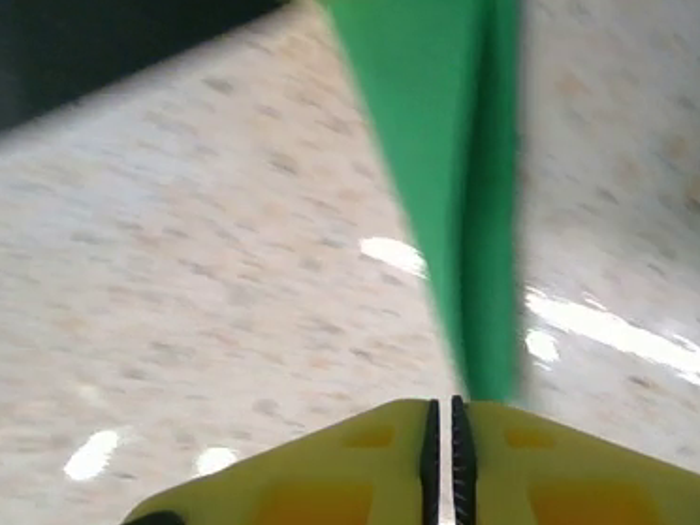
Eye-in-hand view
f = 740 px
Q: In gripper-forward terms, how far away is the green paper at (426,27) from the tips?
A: 6.1 cm
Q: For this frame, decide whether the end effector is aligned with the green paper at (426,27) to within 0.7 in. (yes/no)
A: no
